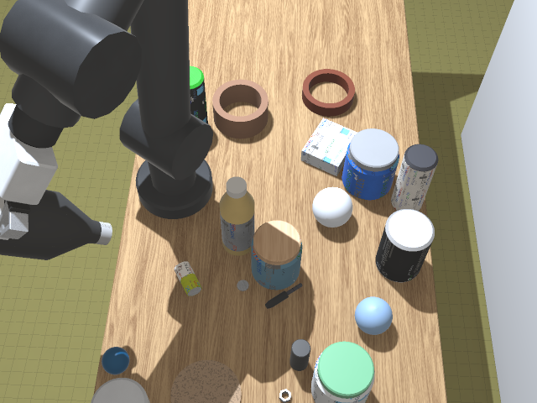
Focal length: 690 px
Question: How much distance separates the camera from the bottle near (237, 217)?
(A) 157.1 cm
(B) 103.2 cm
(C) 239.2 cm
Answer: B

Question: Find the distance between the cylinder near (299, 354) and the camera.
(A) 10.3 cm
(B) 97.8 cm
(C) 46.2 cm
(D) 21.8 cm
Answer: B

Question: distance camera the jar near (342, 374)
(A) 19.6 cm
(B) 92.5 cm
(C) 200.9 cm
(D) 42.6 cm
Answer: B

Question: distance from camera to the can near (404, 245)?
(A) 55.9 cm
(B) 101.8 cm
Answer: B

Question: What's the spatial distance between the can near (404, 245) and the cylinder near (299, 354)?
(A) 22.1 cm
(B) 12.1 cm
Answer: A

